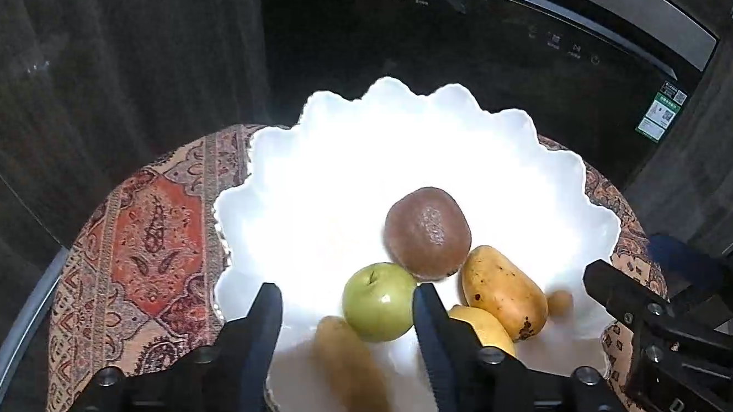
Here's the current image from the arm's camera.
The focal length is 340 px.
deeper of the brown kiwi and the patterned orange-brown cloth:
The patterned orange-brown cloth
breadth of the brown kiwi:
58 millimetres
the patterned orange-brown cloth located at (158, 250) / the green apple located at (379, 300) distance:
188 millimetres
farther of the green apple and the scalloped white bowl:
The scalloped white bowl
